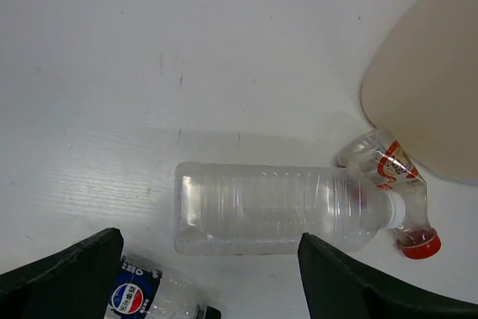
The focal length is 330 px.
- Would a robot that believes the bottle at pixel <234, 209> is further left than the red cap at pixel <424, 251> in this view be mistaken?
= no
- In a left-to-right mirrored copy of this picture, which half holds the red cap at pixel <424, 251>: right or left?
= left
